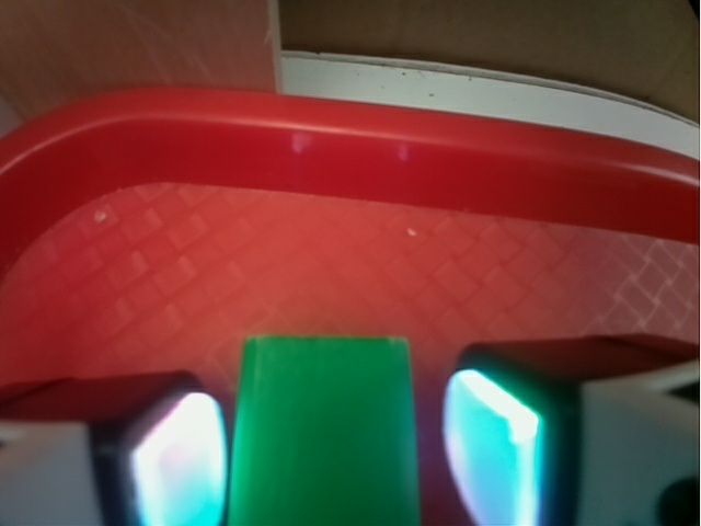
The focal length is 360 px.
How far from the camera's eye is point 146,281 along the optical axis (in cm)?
8.0

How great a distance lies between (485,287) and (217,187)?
70mm

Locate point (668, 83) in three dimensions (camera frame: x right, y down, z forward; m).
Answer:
(0.119, -0.065, 0.112)

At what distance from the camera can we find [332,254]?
0.085 m

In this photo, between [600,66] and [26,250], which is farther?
[600,66]

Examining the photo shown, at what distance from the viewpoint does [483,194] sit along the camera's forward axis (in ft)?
0.287

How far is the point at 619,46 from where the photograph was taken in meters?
0.104

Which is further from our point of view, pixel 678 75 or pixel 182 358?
pixel 678 75

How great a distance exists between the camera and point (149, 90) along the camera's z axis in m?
0.080

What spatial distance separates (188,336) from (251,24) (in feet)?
0.211

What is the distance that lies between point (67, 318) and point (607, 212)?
132 millimetres

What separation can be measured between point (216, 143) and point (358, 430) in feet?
0.220

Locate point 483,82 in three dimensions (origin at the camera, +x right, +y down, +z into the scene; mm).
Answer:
(50, -61, 115)

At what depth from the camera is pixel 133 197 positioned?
0.087m

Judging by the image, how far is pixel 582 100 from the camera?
116 mm

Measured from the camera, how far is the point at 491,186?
8.6 cm

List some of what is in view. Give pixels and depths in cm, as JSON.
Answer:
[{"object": "green block", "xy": [324, 427], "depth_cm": 5.8}]

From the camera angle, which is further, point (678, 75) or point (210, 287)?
point (678, 75)
